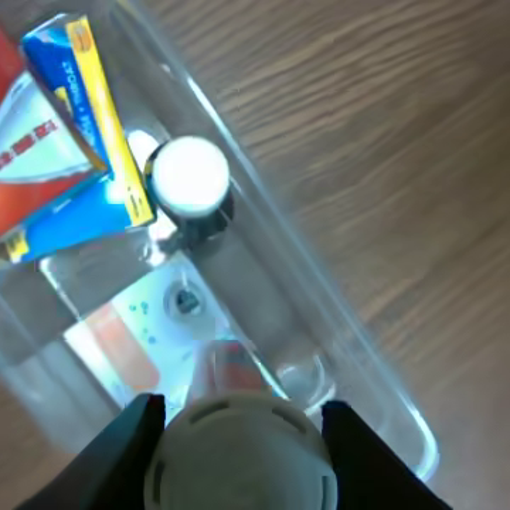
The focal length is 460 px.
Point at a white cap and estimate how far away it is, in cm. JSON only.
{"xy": [189, 177], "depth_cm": 17.3}
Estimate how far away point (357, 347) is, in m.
0.305
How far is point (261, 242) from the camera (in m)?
0.296
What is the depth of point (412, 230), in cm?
30.7
